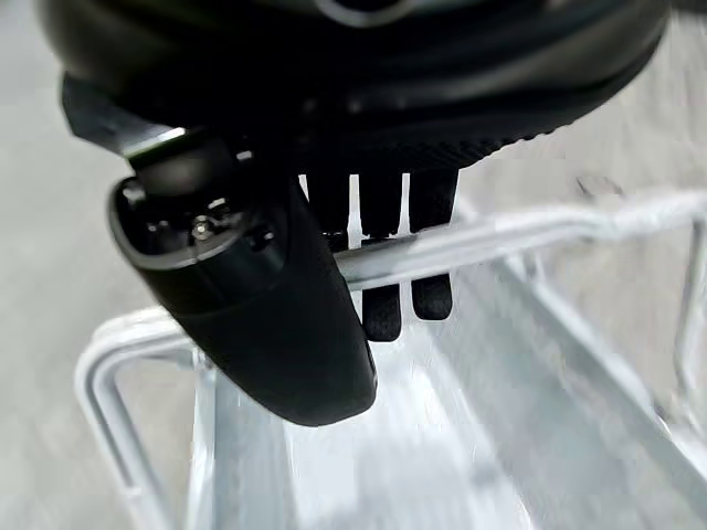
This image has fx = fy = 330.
Report the depth difference of the point at (600, 446) with respect to the point at (293, 357). Tell me briefly.
Answer: In this image, the point at (600, 446) is behind the point at (293, 357) by roughly 5.6 inches.
